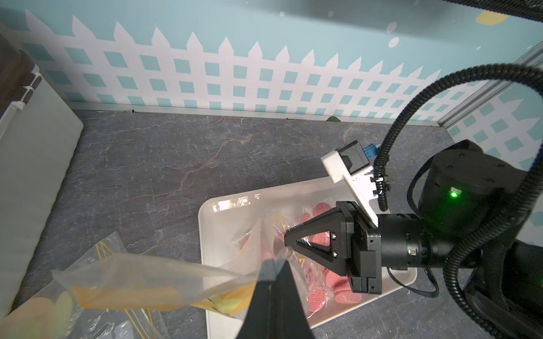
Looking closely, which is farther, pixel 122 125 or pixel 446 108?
pixel 446 108

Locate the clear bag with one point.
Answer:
[161, 275]

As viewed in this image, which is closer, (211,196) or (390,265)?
(390,265)

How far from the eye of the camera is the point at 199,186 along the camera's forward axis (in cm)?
38.1

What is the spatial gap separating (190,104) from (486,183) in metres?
0.530

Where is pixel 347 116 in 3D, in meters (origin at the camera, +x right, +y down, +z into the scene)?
(0.231, -0.143, 0.599)

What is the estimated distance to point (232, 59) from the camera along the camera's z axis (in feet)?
1.318

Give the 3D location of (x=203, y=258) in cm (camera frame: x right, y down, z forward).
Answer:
(-11.4, 14.2, 30.5)

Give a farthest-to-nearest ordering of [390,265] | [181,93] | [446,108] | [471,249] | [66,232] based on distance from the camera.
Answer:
[446,108]
[181,93]
[66,232]
[390,265]
[471,249]

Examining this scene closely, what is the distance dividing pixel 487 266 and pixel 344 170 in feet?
0.458

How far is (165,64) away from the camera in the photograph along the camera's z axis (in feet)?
1.286

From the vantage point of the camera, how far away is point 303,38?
1.268 ft

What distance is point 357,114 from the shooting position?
60.2 cm

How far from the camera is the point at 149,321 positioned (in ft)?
0.902

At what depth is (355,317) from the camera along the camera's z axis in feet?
1.090

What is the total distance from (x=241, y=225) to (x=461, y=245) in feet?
0.981

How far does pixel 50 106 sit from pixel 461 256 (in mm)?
561

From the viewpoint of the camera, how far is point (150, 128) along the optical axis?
41.6cm
